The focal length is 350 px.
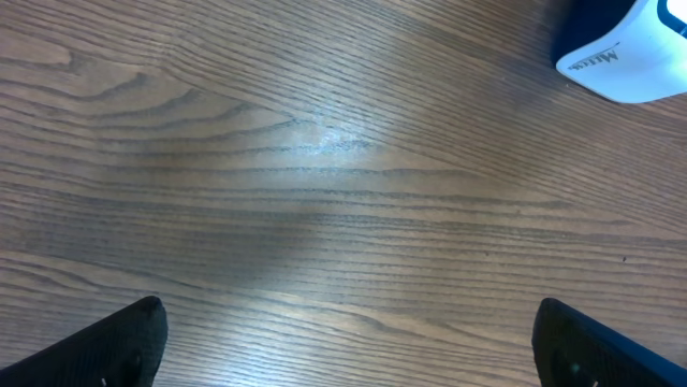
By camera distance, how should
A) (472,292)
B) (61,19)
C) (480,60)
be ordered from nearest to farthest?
(61,19) → (480,60) → (472,292)

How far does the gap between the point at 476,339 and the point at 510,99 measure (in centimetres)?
19.7

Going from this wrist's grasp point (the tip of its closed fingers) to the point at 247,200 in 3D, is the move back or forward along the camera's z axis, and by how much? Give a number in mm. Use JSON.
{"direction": "forward", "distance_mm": 137}

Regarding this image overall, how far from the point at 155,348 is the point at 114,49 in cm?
19.4

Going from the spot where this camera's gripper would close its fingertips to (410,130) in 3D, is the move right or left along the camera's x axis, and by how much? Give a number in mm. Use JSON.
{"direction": "right", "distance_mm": 48}

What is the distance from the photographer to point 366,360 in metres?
0.269

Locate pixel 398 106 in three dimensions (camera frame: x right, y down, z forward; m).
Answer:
(0.038, -0.063, 0.249)

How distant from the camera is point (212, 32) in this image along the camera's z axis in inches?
8.47

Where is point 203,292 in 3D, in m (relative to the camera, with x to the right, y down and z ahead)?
(-0.095, 0.066, 0.233)

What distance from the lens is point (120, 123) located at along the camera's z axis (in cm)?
20.9

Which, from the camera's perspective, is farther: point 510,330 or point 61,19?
point 510,330

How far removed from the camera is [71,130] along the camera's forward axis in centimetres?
20.4

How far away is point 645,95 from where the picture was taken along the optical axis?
0.264 meters

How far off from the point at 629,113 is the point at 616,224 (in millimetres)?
98

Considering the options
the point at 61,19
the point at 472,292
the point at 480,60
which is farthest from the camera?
the point at 472,292

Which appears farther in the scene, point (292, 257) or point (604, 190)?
point (604, 190)

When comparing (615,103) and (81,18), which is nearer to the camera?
(81,18)

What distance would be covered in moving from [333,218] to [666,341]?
36.7 cm

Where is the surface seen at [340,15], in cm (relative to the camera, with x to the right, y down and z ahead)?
(-0.3, -11.9, 23.2)

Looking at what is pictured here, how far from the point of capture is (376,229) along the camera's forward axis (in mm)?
257

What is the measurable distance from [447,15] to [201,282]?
0.253 m

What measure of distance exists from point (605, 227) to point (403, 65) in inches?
9.27

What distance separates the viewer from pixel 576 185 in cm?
29.5

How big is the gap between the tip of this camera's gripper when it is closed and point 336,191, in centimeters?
15.5

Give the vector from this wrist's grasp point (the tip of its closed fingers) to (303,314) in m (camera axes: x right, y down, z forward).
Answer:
(-0.029, 0.053, 0.157)

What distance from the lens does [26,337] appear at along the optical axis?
0.212m

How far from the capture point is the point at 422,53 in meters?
0.249
